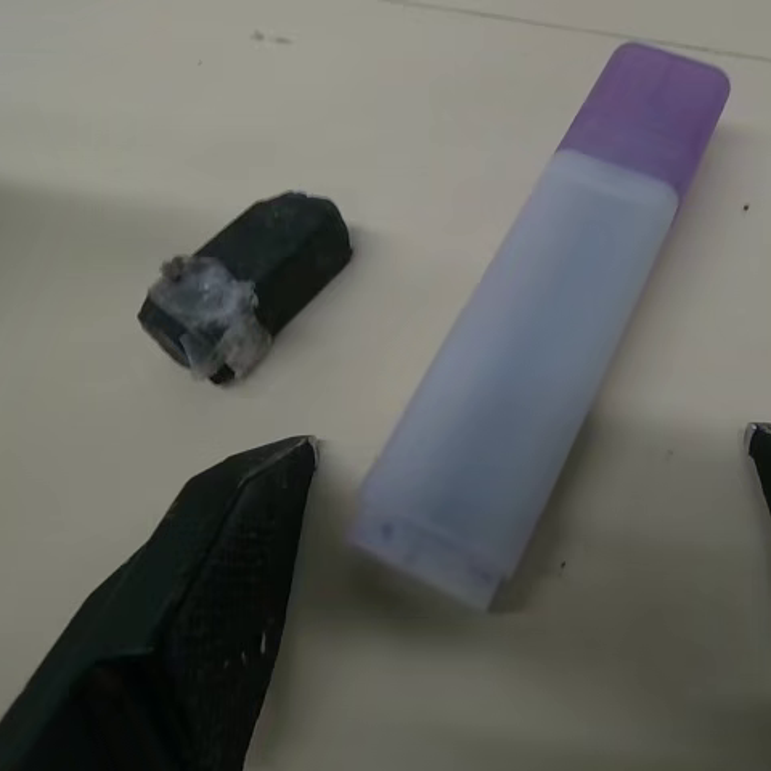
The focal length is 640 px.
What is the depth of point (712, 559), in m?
0.10
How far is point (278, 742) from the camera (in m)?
0.09
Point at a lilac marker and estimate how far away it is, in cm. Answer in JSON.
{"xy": [521, 362], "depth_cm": 9.6}
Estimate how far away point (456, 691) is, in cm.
9.1
